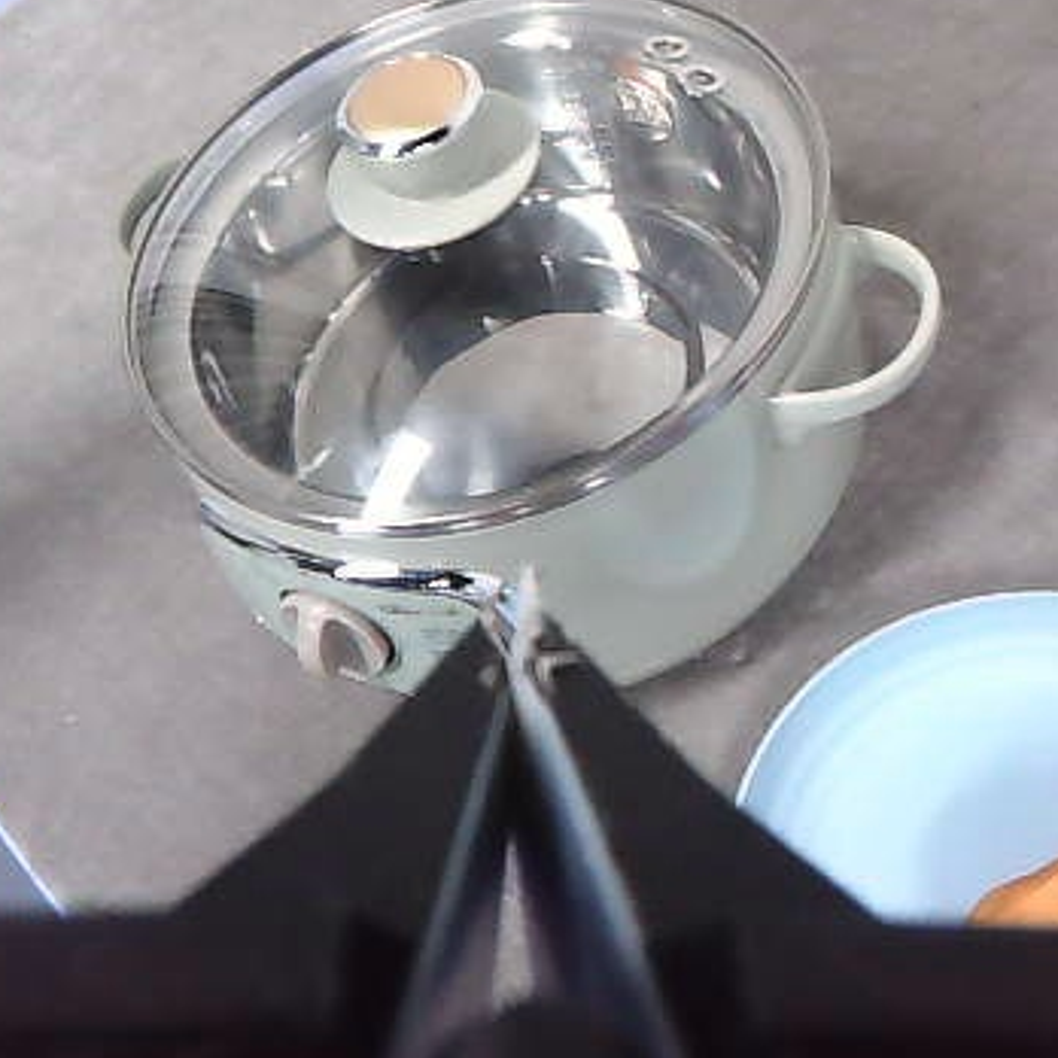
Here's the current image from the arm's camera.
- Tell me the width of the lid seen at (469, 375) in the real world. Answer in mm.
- About 234 millimetres across.
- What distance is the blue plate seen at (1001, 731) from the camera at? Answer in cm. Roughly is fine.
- 44 centimetres, roughly.
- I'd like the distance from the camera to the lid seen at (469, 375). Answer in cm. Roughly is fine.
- It's roughly 57 centimetres from the lens.
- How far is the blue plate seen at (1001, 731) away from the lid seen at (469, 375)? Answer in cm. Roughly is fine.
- Estimated: 24 centimetres.
